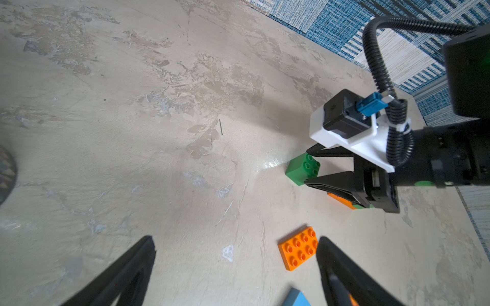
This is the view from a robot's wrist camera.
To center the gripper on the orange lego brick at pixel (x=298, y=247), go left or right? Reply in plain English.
Right, as far as I can tell.
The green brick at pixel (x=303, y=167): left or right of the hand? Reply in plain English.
I'm going with right.
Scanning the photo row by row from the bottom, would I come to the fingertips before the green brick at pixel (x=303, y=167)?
Yes.
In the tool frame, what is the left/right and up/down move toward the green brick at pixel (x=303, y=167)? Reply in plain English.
You'd move 4 inches right and 2 inches down.
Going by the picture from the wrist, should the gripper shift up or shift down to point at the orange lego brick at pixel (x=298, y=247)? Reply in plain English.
Go down.
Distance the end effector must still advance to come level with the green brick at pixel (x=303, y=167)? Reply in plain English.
6 inches or so.
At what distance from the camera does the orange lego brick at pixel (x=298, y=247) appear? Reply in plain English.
Estimated at 9 inches.
